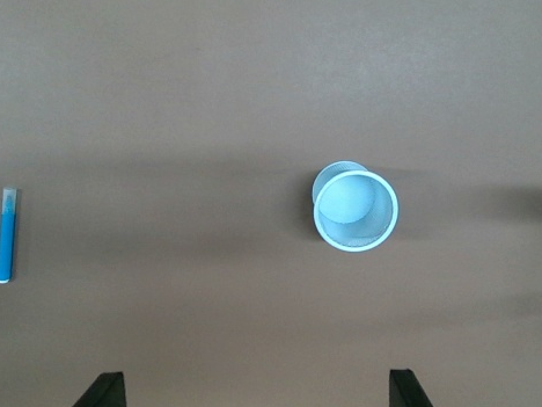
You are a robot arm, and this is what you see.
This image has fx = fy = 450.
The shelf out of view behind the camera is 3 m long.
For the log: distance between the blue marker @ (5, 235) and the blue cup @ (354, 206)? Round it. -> Straight line: 18 inches.
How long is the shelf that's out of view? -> The shelf is 3 m long.
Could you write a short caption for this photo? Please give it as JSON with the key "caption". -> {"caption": "A light blue cup and a blue pen-like object on a plain greyish-brown surface"}
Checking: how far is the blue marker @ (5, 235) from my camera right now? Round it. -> It's 23 inches away.
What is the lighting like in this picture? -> The lighting is soft and fairly dim, with blurry shadows stretching across the surface.
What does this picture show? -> It shows a plain greyish-brown surface from above, with a light blue cup, a blue pen-like object at the left edge, and two dark gripper tips at the bottom.
